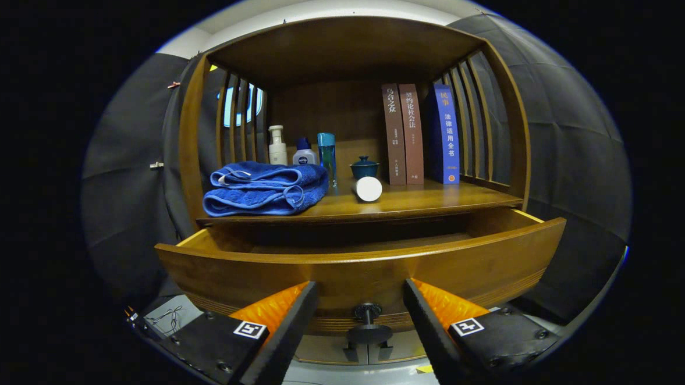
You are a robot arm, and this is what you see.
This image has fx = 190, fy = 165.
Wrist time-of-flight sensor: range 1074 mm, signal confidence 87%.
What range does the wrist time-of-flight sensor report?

1074 mm

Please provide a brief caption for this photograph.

A gripper faces a wooden cabinet with an open drawer beneath a shelf of assorted household items.

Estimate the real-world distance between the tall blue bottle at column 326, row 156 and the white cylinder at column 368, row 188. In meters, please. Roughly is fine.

0.21 meters.

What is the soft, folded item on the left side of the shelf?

A blue towel

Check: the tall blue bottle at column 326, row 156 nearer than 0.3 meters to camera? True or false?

False.

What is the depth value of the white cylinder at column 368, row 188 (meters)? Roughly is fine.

0.29 meters.

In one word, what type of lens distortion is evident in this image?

Fisheye

